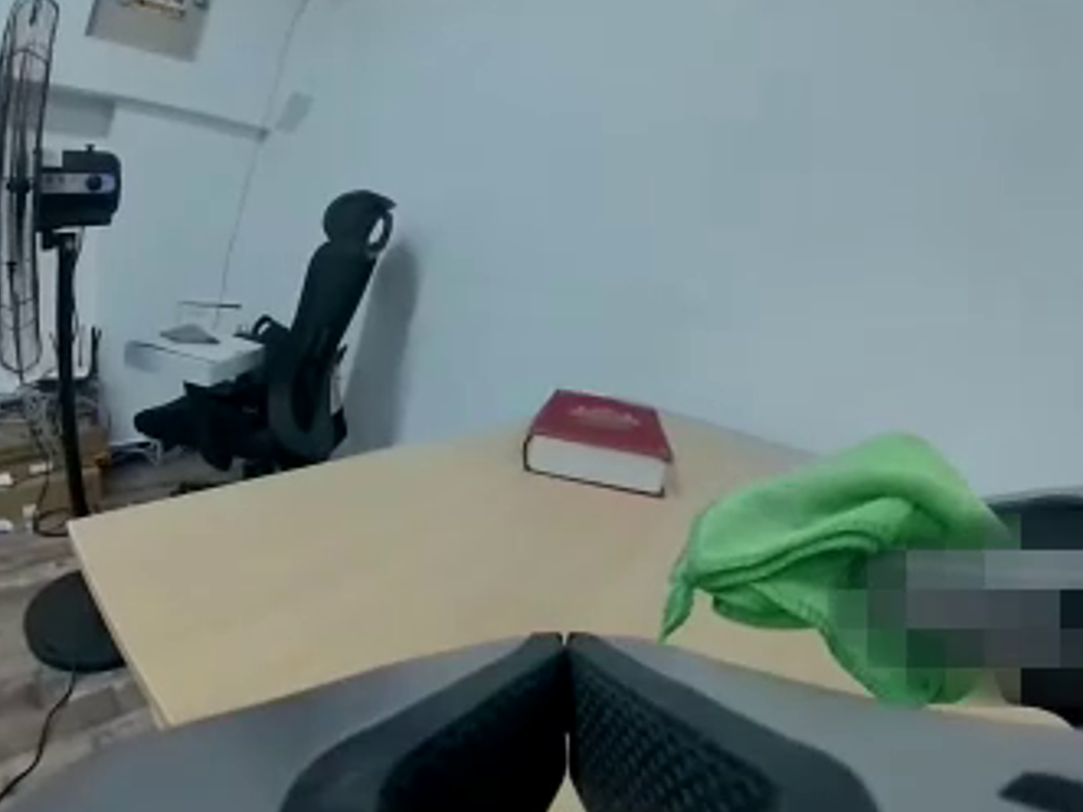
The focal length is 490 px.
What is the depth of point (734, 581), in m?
0.144
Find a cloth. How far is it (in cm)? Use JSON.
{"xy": [780, 554], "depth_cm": 14.1}
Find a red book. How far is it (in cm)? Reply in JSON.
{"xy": [584, 437], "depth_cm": 60.0}
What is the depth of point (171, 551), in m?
0.297
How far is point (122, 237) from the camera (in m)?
1.539
